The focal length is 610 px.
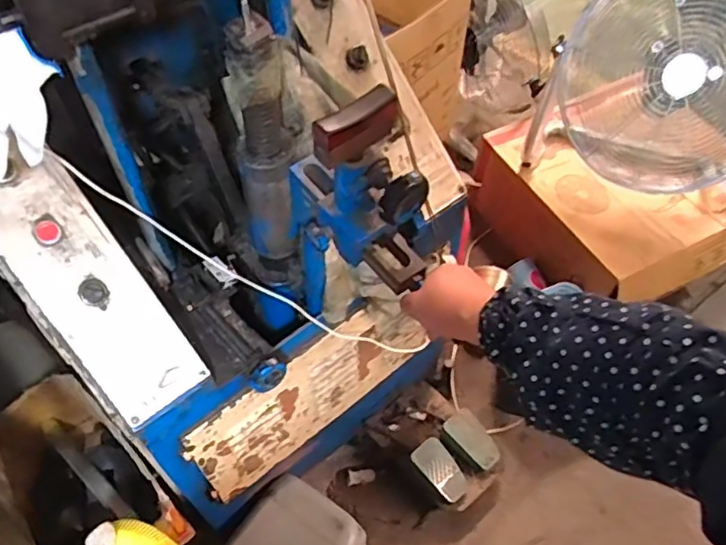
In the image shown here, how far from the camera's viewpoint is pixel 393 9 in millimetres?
1495

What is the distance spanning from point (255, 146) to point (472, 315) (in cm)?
37.2

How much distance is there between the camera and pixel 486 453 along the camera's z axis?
1.387 meters

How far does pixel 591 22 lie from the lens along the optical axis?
1.507 metres

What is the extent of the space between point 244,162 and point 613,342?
525 mm

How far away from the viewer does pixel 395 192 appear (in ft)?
1.999

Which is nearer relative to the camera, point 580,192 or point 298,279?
point 298,279

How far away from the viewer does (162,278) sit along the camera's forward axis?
0.918 m

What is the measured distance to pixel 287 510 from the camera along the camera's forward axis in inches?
45.90

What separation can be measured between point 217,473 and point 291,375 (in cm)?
21.3

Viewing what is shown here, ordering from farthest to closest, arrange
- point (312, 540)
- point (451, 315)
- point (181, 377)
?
point (312, 540), point (181, 377), point (451, 315)

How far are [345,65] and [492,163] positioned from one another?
2.894 feet

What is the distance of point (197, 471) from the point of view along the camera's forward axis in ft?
3.113

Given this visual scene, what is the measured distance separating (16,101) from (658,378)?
2.028 ft

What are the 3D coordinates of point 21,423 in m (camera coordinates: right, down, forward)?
(-0.647, 0.288, 1.123)

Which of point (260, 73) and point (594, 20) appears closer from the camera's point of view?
point (260, 73)

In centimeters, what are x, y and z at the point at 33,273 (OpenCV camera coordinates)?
(-41.5, 0.5, 77.0)

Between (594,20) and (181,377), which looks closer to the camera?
(181,377)

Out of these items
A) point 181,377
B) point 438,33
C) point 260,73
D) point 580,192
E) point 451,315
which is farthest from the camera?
point 580,192

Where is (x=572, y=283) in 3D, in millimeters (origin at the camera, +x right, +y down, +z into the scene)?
(519, 35, 1535)

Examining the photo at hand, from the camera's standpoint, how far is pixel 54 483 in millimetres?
1077

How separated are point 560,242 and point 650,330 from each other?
1.296 metres

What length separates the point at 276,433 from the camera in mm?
1060
